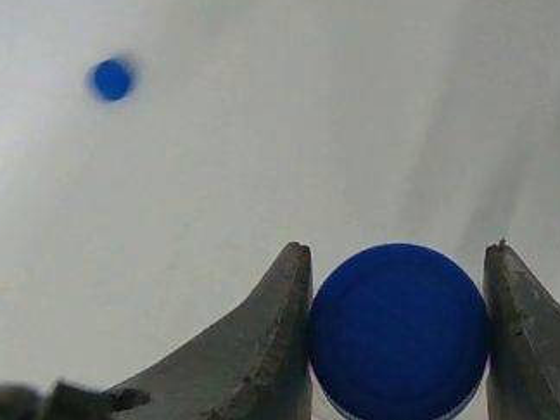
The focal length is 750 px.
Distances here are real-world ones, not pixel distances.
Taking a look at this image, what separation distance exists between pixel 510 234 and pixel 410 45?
0.515 feet

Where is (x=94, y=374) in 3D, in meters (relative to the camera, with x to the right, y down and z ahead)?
(-0.109, 0.099, 0.483)

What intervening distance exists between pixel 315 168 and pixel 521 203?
136mm

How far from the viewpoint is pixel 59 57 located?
23.45 inches

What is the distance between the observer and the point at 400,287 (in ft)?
0.39

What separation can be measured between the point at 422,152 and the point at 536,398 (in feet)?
1.34

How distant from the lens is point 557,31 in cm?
48.1

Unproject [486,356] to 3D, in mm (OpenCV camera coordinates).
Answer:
(33, 24, 117)

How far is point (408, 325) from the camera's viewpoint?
4.63 inches

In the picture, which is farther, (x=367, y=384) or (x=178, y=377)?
(x=367, y=384)

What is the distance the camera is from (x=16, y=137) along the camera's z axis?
575 millimetres

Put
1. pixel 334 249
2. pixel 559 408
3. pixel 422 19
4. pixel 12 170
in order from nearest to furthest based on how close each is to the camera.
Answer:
1. pixel 559 408
2. pixel 334 249
3. pixel 422 19
4. pixel 12 170

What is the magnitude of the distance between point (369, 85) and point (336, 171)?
0.223 feet

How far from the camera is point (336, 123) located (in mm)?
503

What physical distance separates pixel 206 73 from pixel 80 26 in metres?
0.12

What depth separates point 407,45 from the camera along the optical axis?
0.51 meters

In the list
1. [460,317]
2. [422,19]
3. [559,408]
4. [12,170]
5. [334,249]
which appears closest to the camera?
[559,408]

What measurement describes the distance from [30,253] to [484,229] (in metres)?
0.30

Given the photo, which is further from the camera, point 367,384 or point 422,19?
point 422,19

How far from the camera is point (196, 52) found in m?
0.56

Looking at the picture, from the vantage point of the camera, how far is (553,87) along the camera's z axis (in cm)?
46.5

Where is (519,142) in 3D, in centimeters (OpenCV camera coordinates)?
(15.4, -4.3, 45.8)

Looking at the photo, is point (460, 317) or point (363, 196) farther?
point (363, 196)
